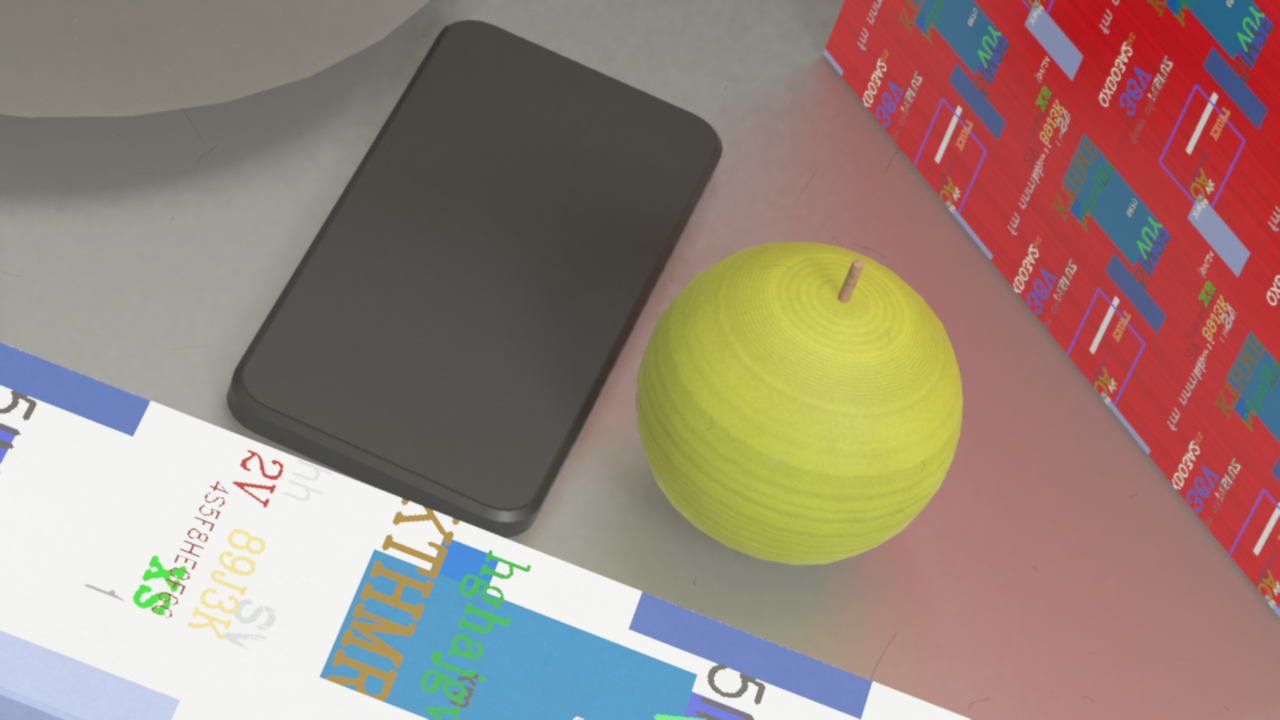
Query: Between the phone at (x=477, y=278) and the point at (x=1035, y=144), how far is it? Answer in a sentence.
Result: It comes to 130 millimetres.
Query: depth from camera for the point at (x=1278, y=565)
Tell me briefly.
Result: Depth: 1039 millimetres.
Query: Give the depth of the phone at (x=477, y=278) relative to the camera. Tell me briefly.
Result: Maybe 1037 millimetres.
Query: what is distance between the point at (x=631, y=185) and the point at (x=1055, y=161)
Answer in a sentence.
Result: I get 93 millimetres.
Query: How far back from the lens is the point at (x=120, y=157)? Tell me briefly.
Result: Estimated at 1045 millimetres.
